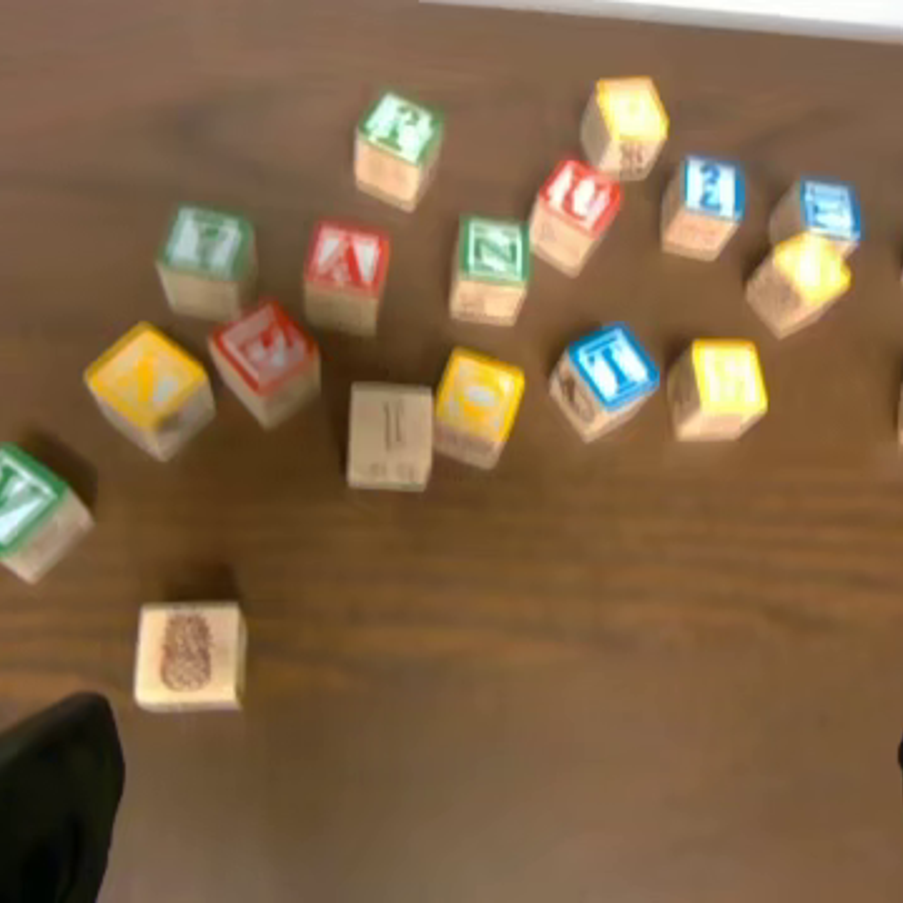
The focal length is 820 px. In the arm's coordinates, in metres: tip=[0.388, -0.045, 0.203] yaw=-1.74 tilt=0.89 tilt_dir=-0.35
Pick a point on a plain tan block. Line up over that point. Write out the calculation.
Plain tan block: at (189, 655)
Going straight down, the gripper lands at: (369, 786)
Error right in the picture: about -0.062 m
Error up in the picture: about 0.036 m
Picture right, in the arm's axes = (cos(yaw), sin(yaw)) = (cos(-1.74), sin(-1.74)) = (-0.168, -0.986)
Picture up, in the arm's axes = (-sin(yaw), cos(yaw)) = (0.986, -0.168)
Move = error right * picture right + error up * picture up = -0.062 * (-0.168, -0.986) + 0.036 * (0.986, -0.168) = (0.046, 0.055) m
Target = tip + move = (0.388, -0.045) + (0.046, 0.055) = (0.434, 0.010) m
Length of the move = sqrt(0.046^2 + 0.055^2) = 0.072 m
Lined up to begin with (within 0.02 m)? 0.072 >= 0.02, so no
